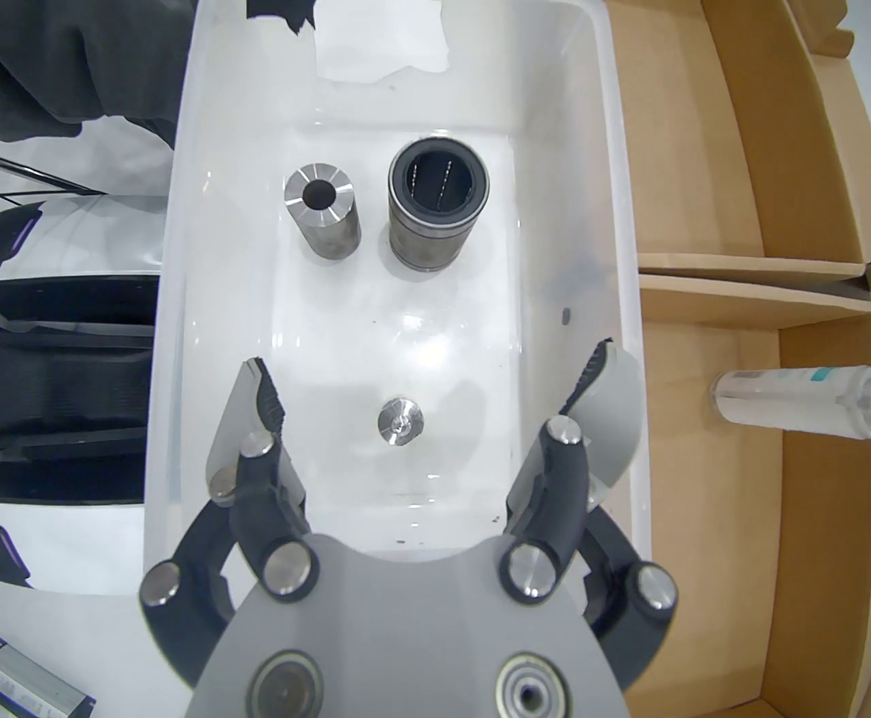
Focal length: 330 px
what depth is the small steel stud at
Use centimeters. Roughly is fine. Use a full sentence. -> The distance from the camera to the small steel stud is 17 centimetres.
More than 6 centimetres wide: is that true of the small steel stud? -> No
